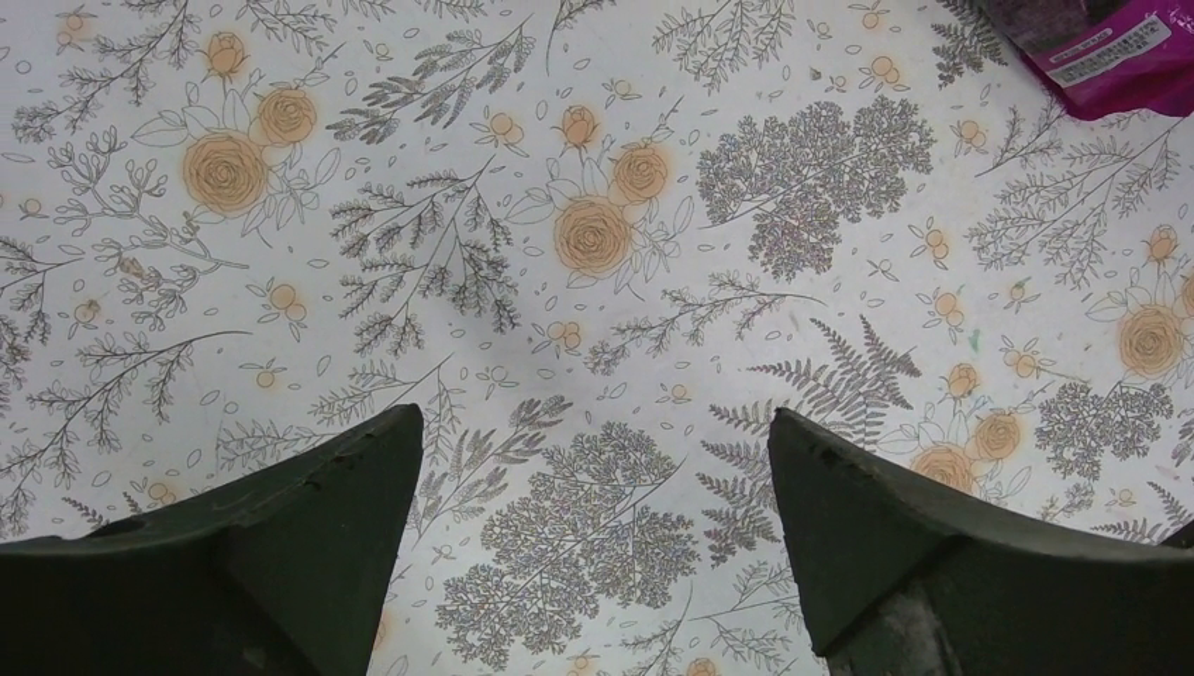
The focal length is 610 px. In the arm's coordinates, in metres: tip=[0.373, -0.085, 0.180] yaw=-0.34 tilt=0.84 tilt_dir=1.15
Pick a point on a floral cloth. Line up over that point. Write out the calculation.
Floral cloth: pixel (603, 224)
Spot straight below the gripper: (567, 369)
Offset right in the image: about 0.018 m
Offset up in the image: about 0.074 m
Image right, in the arm's axes = (cos(yaw), sin(yaw)) = (cos(-0.34), sin(-0.34)) = (0.943, -0.333)
Image up, in the arm's axes = (-sin(yaw), cos(yaw)) = (0.333, 0.943)
Move = offset right * image right + offset up * image up = 0.018 * (0.943, -0.333) + 0.074 * (0.333, 0.943) = (0.042, 0.064) m
Target = tip + move = (0.373, -0.085) + (0.042, 0.064) = (0.415, -0.021) m
Distance to move = sqrt(0.042^2 + 0.064^2) = 0.077 m
Already lined up (within 0.02 m)? 0.077 >= 0.02, so no
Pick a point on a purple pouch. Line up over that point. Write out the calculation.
Purple pouch: pixel (1104, 48)
Spot straight below the gripper: (567, 369)
Offset right in the image: about 0.248 m
Offset up in the image: about 0.153 m
Image right, in the arm's axes = (cos(yaw), sin(yaw)) = (cos(-0.34), sin(-0.34)) = (0.943, -0.333)
Image up, in the arm's axes = (-sin(yaw), cos(yaw)) = (0.333, 0.943)
Move = offset right * image right + offset up * image up = 0.248 * (0.943, -0.333) + 0.153 * (0.333, 0.943) = (0.285, 0.062) m
Target = tip + move = (0.373, -0.085) + (0.285, 0.062) = (0.658, -0.023) m
Distance to move = sqrt(0.285^2 + 0.062^2) = 0.292 m
Already lined up (within 0.02 m)? 0.292 >= 0.02, so no
